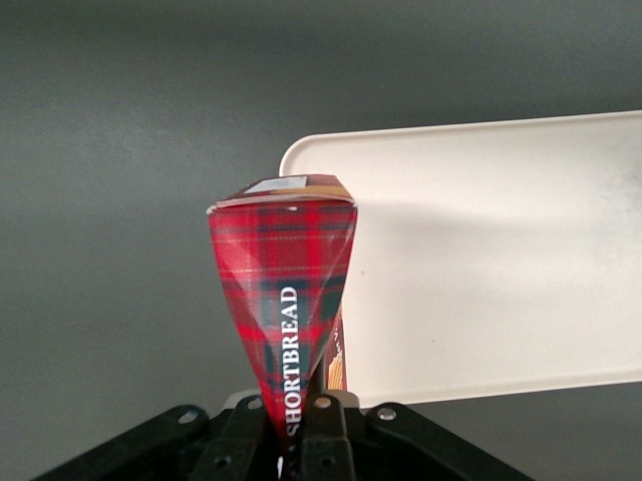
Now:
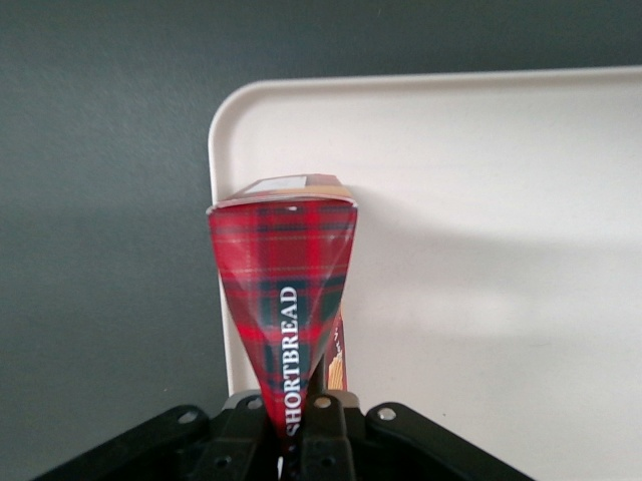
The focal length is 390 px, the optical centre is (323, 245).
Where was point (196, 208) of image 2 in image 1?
hidden
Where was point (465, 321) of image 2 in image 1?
[444, 279]
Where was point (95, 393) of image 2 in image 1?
[201, 341]
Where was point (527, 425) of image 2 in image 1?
[485, 345]
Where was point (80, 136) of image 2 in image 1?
[190, 171]
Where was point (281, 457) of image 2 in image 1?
on the gripper
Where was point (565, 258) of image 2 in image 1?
[505, 236]
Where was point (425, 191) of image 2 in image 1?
[415, 198]
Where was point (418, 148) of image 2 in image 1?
[410, 171]
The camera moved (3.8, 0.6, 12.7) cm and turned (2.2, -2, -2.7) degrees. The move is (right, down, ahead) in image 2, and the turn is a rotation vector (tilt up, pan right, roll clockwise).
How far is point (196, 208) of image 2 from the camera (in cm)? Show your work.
Match in image 1: hidden, so can't triangulate
Depth: about 23.2 cm
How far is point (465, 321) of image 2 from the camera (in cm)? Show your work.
Match in image 1: (444, 279)
Lens distortion: small
With the camera's turn undone = (444, 279) rotated by (-2.2, 2, 2.7) degrees = (458, 301)
Shift in y = 301 - 321 = -20 px
Pixels from centre = 301 - 245 = 56 px
Depth = (focal length * move down - pixels from centre * move ahead) / shift = (390 * 0.6 - 56 * 12.7) / (-20) = (234 - 711.2) / (-20) = -477.2 / (-20) = 23.9 cm
